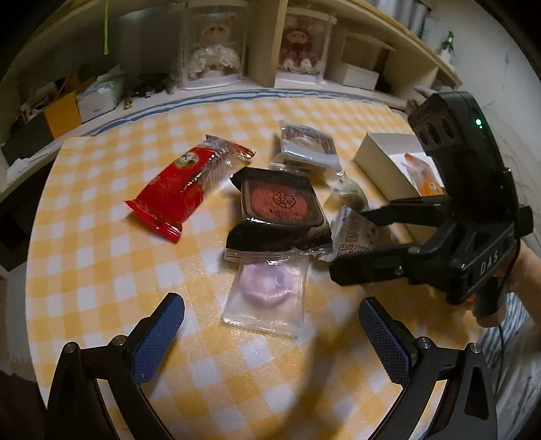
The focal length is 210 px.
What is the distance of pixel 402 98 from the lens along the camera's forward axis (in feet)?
1.909

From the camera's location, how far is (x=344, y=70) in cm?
41.7

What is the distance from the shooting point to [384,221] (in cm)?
17.9

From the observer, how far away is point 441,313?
167 mm

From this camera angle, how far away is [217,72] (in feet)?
0.991

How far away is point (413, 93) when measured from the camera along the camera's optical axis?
53.0cm

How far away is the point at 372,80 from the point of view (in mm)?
459

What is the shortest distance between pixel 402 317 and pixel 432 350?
0.136 meters

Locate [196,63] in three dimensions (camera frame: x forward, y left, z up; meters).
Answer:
(0.271, 0.132, 0.309)

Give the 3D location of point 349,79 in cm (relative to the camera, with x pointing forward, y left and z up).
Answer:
(43.3, -21.7, 42.7)

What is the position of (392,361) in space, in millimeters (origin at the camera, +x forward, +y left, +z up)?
(62, -48, -49)

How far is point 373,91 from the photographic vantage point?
0.487m

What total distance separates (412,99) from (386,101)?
266mm

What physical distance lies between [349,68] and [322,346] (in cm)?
61.6

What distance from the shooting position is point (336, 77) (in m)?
0.450
